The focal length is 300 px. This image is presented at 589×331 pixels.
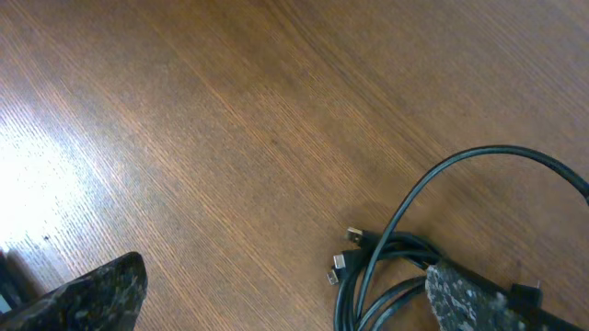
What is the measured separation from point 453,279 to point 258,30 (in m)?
0.295

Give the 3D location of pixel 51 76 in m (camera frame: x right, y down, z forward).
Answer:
(-0.230, -0.084, 0.278)

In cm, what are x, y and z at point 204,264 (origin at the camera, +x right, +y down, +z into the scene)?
(-7.6, 8.2, 24.9)

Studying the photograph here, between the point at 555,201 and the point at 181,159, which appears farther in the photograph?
the point at 555,201

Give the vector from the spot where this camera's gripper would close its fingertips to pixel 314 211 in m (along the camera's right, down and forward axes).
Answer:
(0.018, 0.007, 0.172)

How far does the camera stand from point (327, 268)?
0.257m

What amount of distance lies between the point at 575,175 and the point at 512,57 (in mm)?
140

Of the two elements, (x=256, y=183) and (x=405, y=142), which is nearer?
(x=256, y=183)

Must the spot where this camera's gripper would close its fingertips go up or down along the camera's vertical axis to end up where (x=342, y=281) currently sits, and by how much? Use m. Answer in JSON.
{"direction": "down", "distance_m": 0.062}

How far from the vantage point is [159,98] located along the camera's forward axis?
0.282 m

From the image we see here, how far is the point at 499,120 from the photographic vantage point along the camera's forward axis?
0.308 metres

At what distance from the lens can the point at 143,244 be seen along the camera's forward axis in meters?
0.249

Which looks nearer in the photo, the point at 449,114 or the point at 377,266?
the point at 377,266

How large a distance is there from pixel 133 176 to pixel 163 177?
0.026 meters

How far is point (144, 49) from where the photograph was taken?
0.962ft

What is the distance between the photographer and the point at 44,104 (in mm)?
271

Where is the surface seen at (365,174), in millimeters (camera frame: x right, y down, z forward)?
(66, 8, 280)

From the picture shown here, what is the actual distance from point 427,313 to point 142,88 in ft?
1.078

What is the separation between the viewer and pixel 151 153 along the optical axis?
0.269m

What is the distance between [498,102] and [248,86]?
0.262 metres

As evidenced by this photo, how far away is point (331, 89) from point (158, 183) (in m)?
0.185

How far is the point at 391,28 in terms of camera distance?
0.325 m

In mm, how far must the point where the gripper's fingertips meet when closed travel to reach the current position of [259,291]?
170

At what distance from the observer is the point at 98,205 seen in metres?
0.254

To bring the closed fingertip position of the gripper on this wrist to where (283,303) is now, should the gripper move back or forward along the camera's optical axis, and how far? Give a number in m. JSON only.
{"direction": "forward", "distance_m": 0.151}
